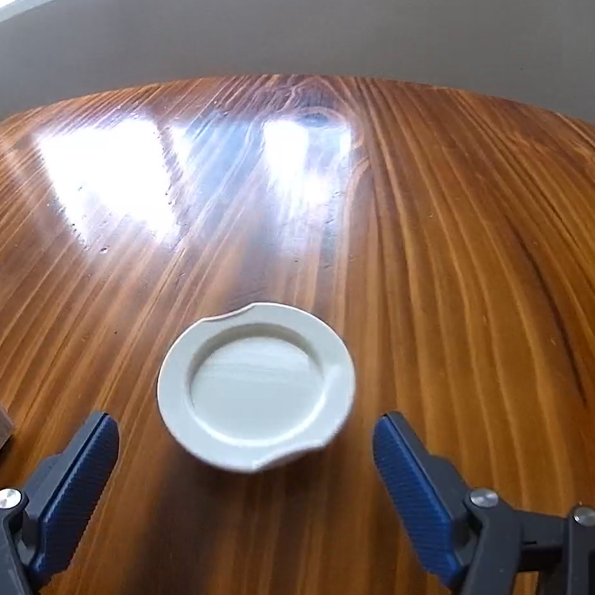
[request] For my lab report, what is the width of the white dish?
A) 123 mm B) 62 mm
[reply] B)
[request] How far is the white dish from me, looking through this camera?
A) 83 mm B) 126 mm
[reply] B)
